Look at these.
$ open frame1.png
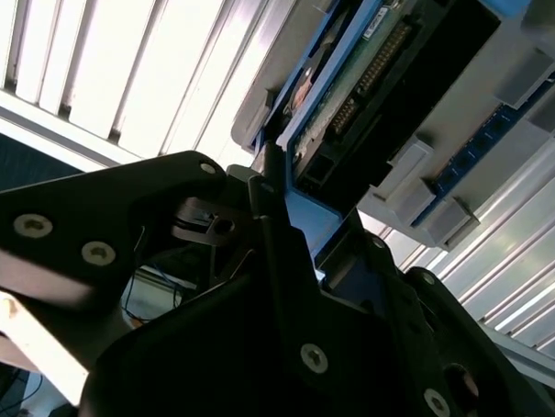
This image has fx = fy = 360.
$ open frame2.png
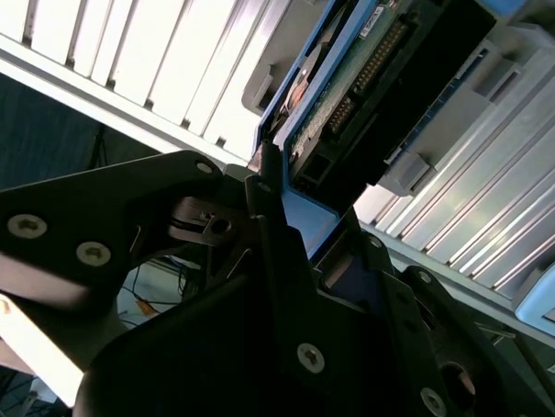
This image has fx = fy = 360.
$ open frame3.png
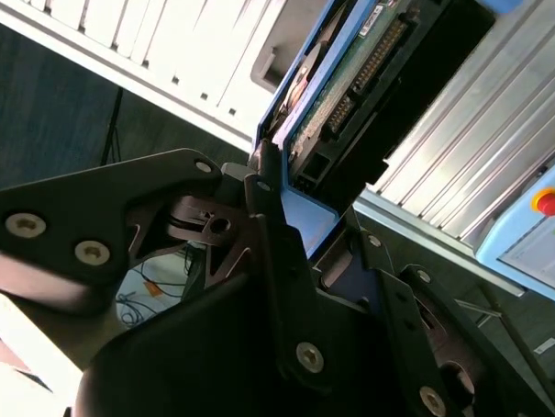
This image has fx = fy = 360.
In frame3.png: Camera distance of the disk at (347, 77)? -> 5.0 inches
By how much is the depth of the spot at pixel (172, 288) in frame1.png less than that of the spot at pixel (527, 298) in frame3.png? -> 17.7 inches
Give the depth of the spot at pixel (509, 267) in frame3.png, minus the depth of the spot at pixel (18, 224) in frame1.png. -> 19.0 inches
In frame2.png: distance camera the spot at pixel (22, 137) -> 49.1 inches
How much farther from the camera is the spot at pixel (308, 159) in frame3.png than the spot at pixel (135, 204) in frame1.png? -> 1.8 inches
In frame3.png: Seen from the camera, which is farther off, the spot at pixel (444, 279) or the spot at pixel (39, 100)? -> the spot at pixel (444, 279)
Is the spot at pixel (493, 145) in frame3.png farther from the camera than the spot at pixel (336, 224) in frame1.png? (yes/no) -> yes
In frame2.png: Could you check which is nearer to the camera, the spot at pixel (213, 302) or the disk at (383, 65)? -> the spot at pixel (213, 302)
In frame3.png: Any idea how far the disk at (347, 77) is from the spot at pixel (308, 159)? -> 1.2 inches
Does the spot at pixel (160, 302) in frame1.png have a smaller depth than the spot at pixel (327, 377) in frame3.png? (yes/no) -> no
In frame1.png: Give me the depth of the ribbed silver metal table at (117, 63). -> 10.0 inches
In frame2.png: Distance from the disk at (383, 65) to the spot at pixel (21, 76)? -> 14.6 inches
